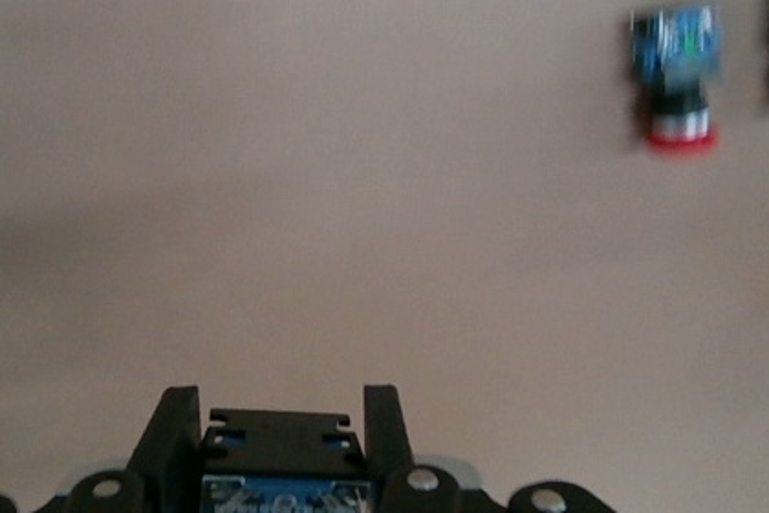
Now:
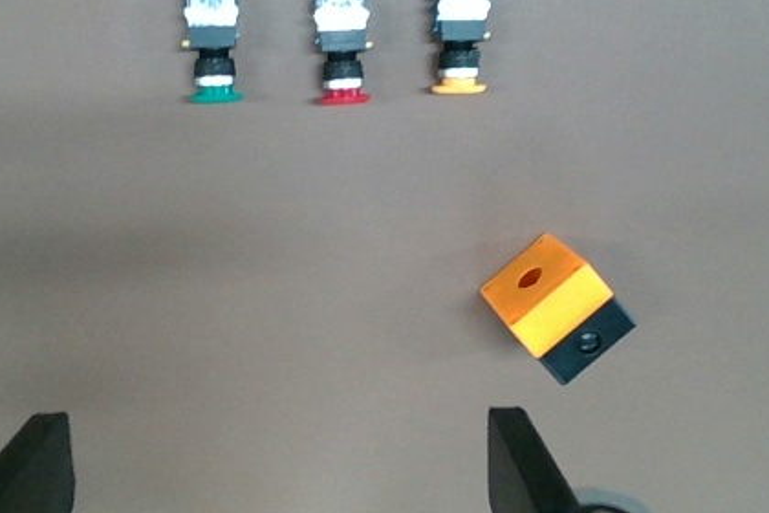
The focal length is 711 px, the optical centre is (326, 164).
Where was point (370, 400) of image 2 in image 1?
[685, 471]
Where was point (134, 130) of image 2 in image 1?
[413, 220]
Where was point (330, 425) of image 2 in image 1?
[641, 506]
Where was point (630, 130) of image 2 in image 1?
out of view
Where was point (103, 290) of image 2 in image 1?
hidden
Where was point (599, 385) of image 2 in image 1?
out of view
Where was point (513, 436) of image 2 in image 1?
on the gripper
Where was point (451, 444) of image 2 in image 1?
out of view
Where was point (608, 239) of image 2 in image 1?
out of view
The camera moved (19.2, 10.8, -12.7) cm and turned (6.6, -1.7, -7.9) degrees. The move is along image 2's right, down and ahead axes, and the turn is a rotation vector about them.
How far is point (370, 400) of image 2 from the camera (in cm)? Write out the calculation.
In image 1: (685, 471)
Lens distortion: small
Without the rotation = (685, 471) rotated by (-6.6, 1.7, 7.9) degrees = (681, 632)
Disparity in x = 681 - 370 = 311 px
Pixels from centre = 681 - 326 = 355 px
Depth = (focal length * move right - pixels from centre * move ahead) / disparity = (711 * 19.2 - 355 * (-12.7)) / 311 = (13651.2 - (-4508.5)) / 311 = 18159.7 / 311 = 58.4 cm
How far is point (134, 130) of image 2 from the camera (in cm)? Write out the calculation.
In image 1: (413, 220)
Lens distortion: small
Without the rotation = (413, 220) rotated by (-6.6, 1.7, 7.9) degrees = (422, 317)
Disparity in x = 422 - 134 = 288 px
Pixels from centre = 422 - 326 = 96 px
Depth = (focal length * move right - pixels from centre * move ahead) / disparity = (711 * 19.2 - 96 * (-12.7)) / 288 = (13651.2 - (-1219.2)) / 288 = 14870.4 / 288 = 51.6 cm
